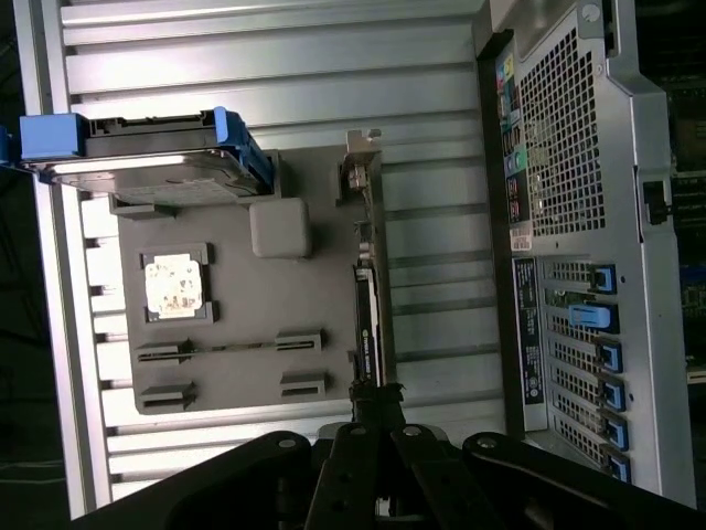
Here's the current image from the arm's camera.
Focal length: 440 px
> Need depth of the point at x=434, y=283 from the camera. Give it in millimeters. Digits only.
364
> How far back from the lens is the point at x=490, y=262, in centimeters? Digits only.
36.3
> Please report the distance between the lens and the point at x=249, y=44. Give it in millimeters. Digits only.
357
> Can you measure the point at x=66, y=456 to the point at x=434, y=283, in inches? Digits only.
13.6
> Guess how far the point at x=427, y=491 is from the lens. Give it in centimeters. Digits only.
8.1
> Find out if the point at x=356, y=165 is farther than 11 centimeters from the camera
Yes.
